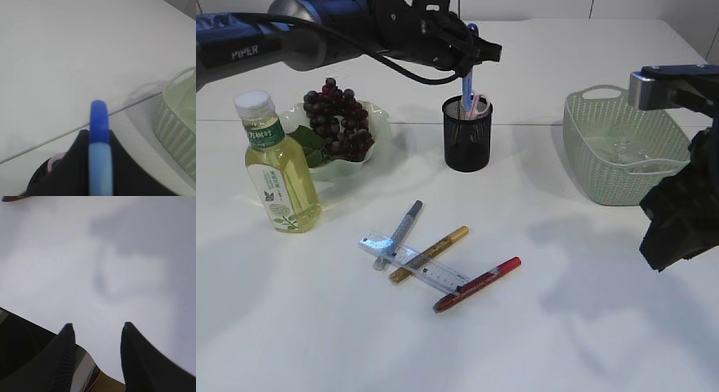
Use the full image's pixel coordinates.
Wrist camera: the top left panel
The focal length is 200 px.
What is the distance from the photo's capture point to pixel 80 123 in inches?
13.68

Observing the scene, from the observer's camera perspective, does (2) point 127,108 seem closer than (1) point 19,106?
No

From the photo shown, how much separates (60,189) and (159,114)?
0.265 m

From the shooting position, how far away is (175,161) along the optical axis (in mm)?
327

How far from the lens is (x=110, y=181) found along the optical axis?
0.239 ft

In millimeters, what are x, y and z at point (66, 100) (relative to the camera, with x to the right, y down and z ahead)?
(-59, 4, 375)

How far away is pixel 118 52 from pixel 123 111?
0.574 ft

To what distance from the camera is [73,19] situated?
1.827 ft

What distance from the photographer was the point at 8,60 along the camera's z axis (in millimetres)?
421

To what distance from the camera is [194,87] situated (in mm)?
375

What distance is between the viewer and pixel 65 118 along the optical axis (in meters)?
0.350

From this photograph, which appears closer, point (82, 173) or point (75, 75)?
point (82, 173)

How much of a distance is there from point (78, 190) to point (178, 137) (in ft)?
0.823

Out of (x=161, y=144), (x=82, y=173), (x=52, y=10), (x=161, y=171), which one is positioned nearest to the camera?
(x=82, y=173)

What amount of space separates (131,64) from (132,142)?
19.8cm

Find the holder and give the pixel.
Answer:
(39, 181)

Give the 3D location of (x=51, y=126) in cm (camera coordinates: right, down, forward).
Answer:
(-7.8, 4.8, 33.6)

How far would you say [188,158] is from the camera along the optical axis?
289 millimetres

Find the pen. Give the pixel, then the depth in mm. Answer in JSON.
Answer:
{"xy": [100, 139], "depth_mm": 88}
